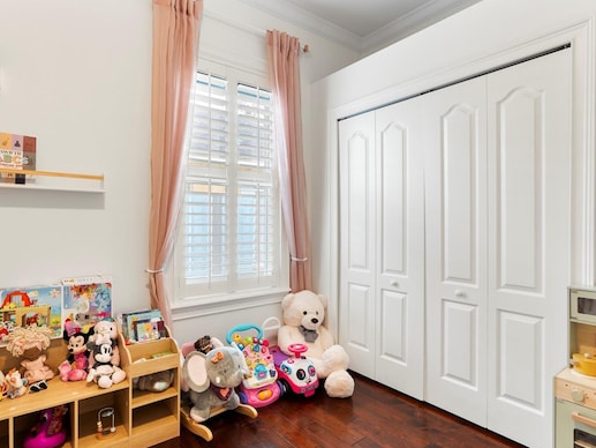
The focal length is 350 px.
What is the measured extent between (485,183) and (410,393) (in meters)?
1.49

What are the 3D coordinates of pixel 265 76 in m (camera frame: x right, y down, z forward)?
(-0.27, -1.21, 2.94)

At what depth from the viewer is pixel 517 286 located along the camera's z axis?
2032 mm

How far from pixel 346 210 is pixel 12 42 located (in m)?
2.42

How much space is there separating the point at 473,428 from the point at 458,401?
0.16 meters

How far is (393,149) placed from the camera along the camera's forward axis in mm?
2631

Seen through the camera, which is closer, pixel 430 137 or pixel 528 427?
pixel 528 427

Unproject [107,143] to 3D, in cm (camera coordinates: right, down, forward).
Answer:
(-119, -50, 216)

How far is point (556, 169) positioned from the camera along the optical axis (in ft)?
6.19

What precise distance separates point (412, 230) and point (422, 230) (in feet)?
0.25

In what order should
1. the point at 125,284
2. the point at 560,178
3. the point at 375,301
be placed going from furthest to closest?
the point at 375,301, the point at 125,284, the point at 560,178

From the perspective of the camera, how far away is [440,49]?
7.67ft

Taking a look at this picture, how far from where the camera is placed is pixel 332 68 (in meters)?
3.47

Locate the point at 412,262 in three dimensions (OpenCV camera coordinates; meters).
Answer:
(0.78, 0.27, 2.51)

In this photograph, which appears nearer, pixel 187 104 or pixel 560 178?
pixel 560 178

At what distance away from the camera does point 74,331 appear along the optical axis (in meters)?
1.91

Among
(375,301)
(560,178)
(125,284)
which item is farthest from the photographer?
(375,301)

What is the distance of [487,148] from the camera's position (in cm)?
214

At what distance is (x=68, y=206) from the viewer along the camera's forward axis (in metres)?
2.03

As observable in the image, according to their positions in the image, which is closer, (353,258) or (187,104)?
(187,104)

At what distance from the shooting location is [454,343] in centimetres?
228

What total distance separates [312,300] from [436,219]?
1167mm

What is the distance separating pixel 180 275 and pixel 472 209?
1.96 m
